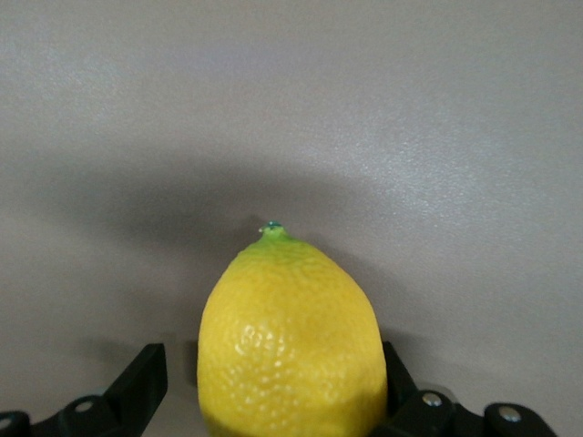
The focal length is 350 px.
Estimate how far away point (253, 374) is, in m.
0.097
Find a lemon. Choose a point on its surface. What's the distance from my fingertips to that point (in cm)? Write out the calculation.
Where the fingertips would meet: at (270, 348), depth ~ 16.4 cm
Lemon: at (292, 359), depth ~ 9.6 cm
Forward = object depth - fingertip depth = 9.6 - 16.4 = -6.8 cm
Right of the fingertips ~ 1.1 cm
Down from the fingertips ~ -2.2 cm
Straight-line distance = sqrt(forward**2 + right**2 + down**2) = sqrt((-6.8)**2 + 1.1**2 + (-2.2)**2) = 7.2 cm
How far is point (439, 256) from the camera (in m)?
0.147
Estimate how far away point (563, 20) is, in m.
0.137
